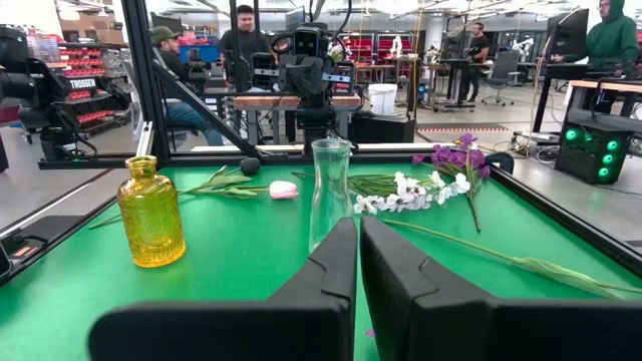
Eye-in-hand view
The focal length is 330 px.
i need the depth for the leaf at (547,269)
36.8 cm
If you want to line up with the leaf at (547,269), is it a left or a right move?
right
